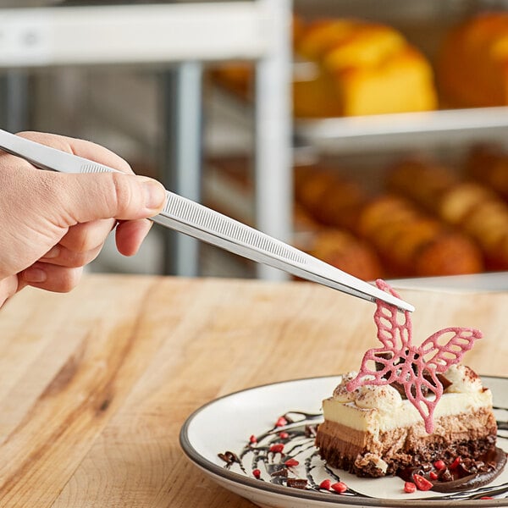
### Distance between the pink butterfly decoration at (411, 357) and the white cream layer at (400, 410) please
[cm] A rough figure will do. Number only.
3

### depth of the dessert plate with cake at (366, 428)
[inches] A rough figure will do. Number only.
31

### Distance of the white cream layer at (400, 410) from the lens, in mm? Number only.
791

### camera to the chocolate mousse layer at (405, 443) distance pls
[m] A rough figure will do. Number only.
0.79

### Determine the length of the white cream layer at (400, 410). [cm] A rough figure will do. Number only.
8

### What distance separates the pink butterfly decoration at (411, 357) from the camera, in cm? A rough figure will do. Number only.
80

